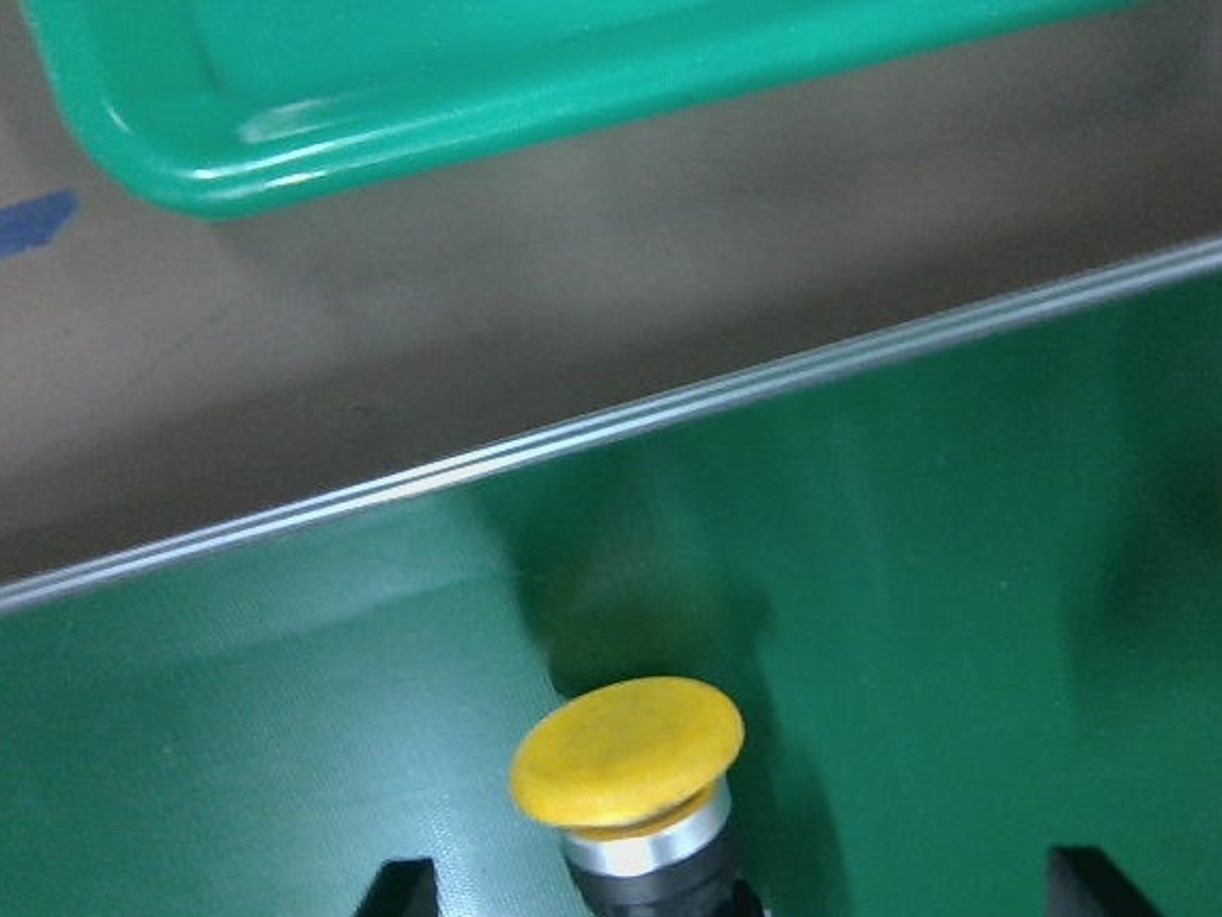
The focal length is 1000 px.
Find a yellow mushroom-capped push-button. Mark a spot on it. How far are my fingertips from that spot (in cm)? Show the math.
Where the fingertips would meet: at (735, 875), depth: about 16.0 cm
Yellow mushroom-capped push-button: at (621, 757), depth: about 16.5 cm
Forward = object depth - fingertip depth = 16.5 - 16.0 = 0.5 cm
Right of the fingertips: about -1.8 cm
Down from the fingertips: about -1.8 cm
Distance = sqrt(forward^2 + right^2 + down^2) = sqrt(0.5^2 + (-1.8)^2 + (-1.8)^2) = 2.6 cm
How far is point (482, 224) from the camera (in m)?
0.22
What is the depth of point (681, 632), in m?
0.17
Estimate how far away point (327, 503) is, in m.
0.17
